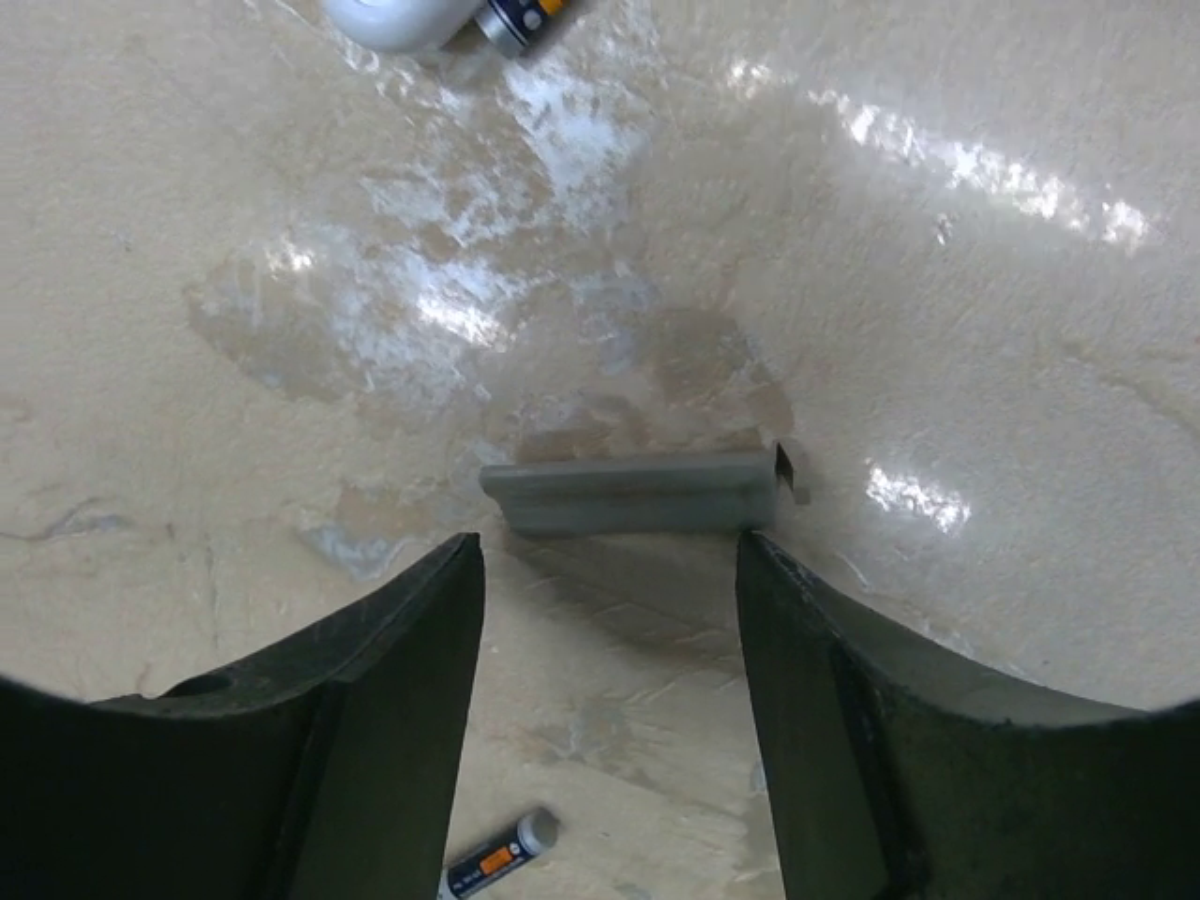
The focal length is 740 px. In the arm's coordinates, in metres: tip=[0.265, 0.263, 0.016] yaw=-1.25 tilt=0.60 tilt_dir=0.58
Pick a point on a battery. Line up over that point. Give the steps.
Battery: at (531, 835)
Where the gripper would land: (613, 537)
Offset right in the image ≈ -0.021 m
Offset up in the image ≈ -0.079 m
Image right, in the arm's axes = (cos(yaw), sin(yaw)) = (cos(-1.25), sin(-1.25)) = (0.315, -0.949)
Image up, in the arm's axes = (-sin(yaw), cos(yaw)) = (0.949, 0.315)
Move = offset right · image right + offset up · image up = -0.021 · (0.315, -0.949) + (-0.079) · (0.949, 0.315) = (-0.082, -0.005) m
Goal = tip + move = (0.265, 0.263) + (-0.082, -0.005) = (0.183, 0.258) m
Distance to move = √((-0.082)² + (-0.005)²) = 0.082 m
Lined up before the move (within 0.02 m)? 0.082 ≥ 0.02, so no
